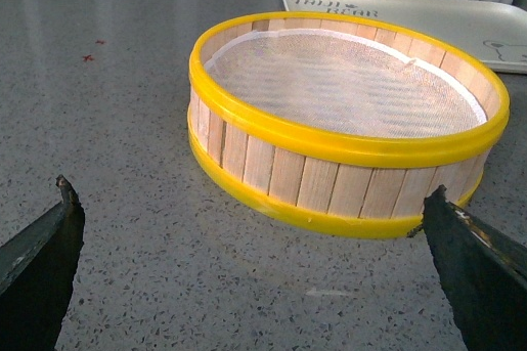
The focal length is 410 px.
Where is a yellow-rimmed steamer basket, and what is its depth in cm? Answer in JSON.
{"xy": [347, 142], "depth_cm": 20.6}
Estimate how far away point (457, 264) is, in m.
0.086
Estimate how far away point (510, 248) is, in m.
0.078
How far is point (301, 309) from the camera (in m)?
0.195
